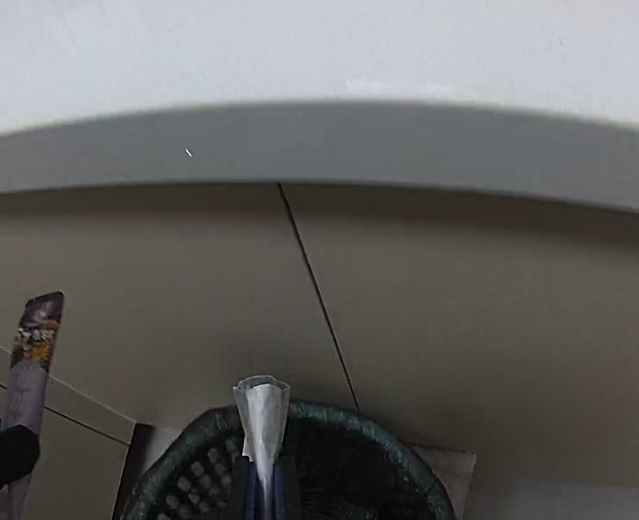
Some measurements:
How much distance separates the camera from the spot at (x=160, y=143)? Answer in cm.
About 16.9 cm.
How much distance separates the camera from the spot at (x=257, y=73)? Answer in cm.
About 15.4 cm.
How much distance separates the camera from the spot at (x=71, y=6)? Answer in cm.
About 21.2 cm.
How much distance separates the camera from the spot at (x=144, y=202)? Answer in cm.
About 23.7 cm.
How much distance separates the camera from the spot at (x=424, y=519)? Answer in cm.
About 37.8 cm.
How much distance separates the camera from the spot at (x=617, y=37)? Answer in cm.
About 14.3 cm.
